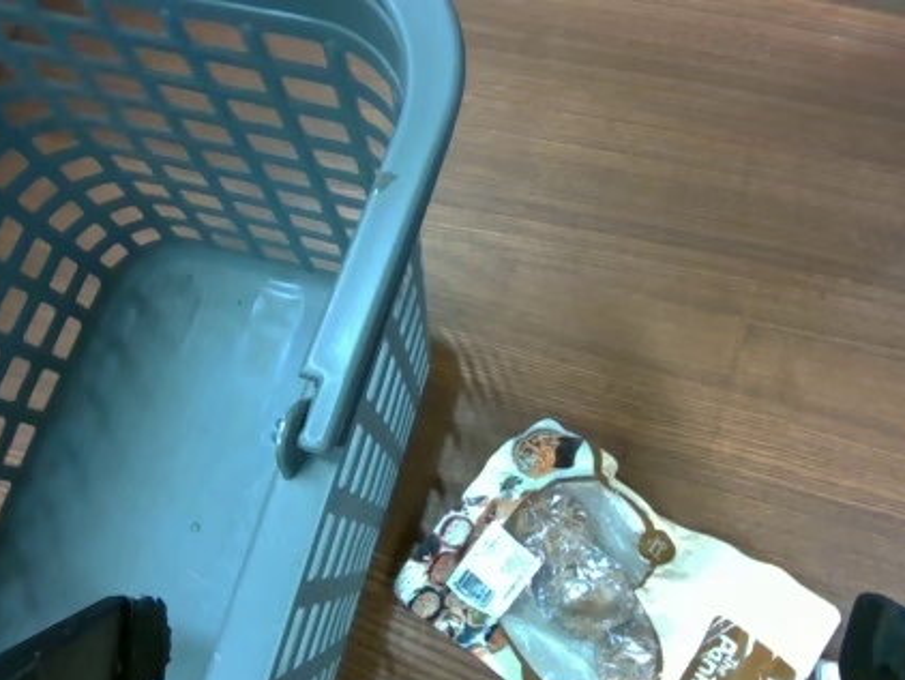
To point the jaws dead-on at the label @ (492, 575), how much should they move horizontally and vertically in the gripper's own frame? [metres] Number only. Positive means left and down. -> (0.003, 0.213)
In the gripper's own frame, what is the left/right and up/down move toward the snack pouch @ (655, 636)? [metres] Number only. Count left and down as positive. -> (-0.092, 0.233)
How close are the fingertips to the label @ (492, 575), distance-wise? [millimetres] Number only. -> 332
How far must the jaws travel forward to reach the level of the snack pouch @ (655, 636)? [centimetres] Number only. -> 22.7
